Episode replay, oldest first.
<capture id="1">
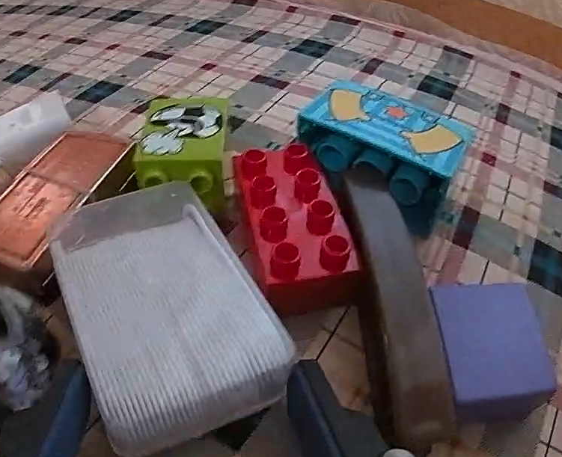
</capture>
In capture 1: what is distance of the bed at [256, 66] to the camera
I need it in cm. 26.8 cm.
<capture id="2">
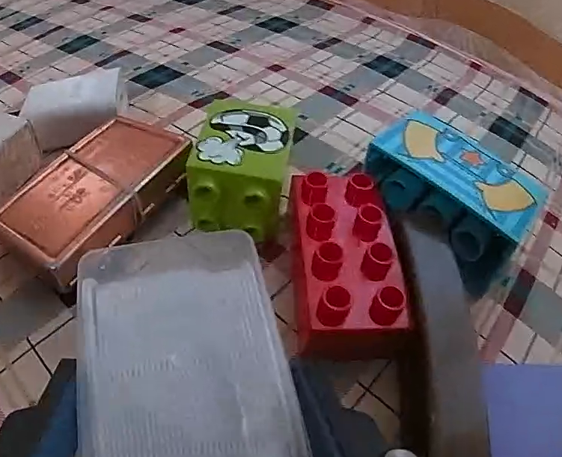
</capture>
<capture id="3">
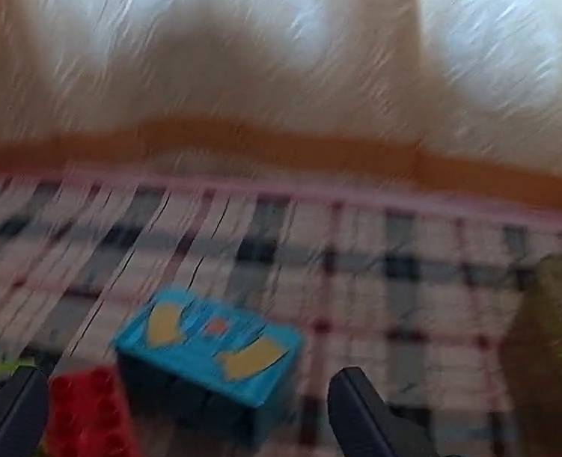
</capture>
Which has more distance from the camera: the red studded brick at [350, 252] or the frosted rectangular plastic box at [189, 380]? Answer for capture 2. The red studded brick.
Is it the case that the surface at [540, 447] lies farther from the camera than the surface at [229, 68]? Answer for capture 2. No.
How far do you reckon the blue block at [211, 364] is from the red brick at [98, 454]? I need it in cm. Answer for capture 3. 4.9 cm.
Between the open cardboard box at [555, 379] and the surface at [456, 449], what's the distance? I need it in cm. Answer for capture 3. 5.0 cm.
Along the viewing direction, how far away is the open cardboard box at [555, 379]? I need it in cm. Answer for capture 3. 15.8 cm.
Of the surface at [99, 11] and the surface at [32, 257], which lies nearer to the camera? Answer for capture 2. The surface at [32, 257].
